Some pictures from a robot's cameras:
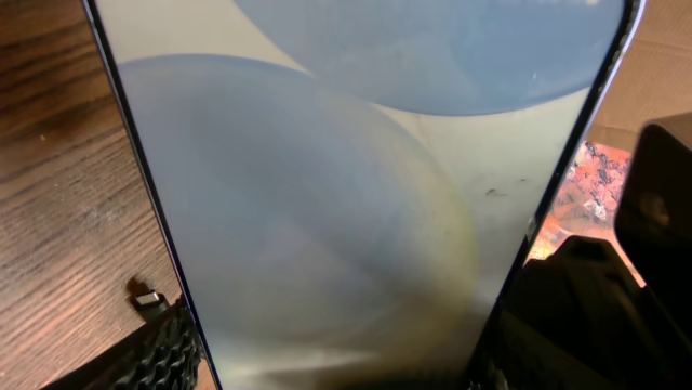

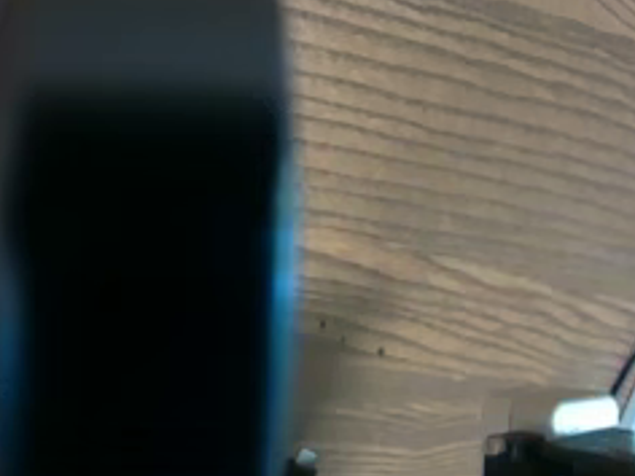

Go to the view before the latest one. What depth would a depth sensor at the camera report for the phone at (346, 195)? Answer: 6.6 cm
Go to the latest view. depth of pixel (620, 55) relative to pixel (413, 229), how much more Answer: 8.0 cm
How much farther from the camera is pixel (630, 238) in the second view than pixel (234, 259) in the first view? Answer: 45.4 cm
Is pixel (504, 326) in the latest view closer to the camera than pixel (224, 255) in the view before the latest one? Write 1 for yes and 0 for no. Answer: 0
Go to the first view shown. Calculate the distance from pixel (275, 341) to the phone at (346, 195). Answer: 4.8 cm
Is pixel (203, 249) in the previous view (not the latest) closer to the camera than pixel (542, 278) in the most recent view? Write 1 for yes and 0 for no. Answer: 1
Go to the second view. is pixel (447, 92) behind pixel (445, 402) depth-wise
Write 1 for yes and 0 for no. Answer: 0
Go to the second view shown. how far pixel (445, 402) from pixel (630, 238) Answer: 16.3 cm
